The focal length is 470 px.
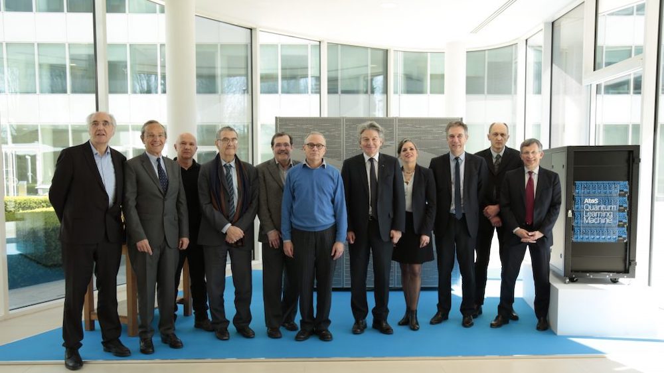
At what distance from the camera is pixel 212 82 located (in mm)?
7195

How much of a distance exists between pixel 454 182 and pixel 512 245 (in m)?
0.81

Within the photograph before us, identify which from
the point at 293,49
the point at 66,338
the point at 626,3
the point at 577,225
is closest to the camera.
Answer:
the point at 66,338

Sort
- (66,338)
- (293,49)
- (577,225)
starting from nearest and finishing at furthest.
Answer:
(66,338), (577,225), (293,49)

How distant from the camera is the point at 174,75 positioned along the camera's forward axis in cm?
601

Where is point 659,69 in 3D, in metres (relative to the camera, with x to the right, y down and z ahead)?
(3.49, -1.25, 4.99)

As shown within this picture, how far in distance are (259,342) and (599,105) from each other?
520cm

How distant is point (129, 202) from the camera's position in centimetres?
368

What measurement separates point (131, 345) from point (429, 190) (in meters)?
2.99

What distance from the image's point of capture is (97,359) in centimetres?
371

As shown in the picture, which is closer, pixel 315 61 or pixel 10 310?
pixel 10 310

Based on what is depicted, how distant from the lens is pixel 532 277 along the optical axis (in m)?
5.20

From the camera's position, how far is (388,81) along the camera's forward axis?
909 cm

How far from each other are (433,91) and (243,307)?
6405 millimetres

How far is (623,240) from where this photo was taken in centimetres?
445

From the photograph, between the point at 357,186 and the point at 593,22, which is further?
the point at 593,22

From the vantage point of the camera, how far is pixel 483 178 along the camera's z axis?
4520 mm

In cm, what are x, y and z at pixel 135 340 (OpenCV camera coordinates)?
(-175, 137, 420)

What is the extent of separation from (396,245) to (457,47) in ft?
18.0

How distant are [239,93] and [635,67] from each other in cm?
540

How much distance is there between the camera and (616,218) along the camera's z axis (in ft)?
14.6

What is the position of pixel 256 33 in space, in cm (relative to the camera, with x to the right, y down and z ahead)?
(-124, -252, 773)

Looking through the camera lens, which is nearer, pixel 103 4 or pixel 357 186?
pixel 357 186
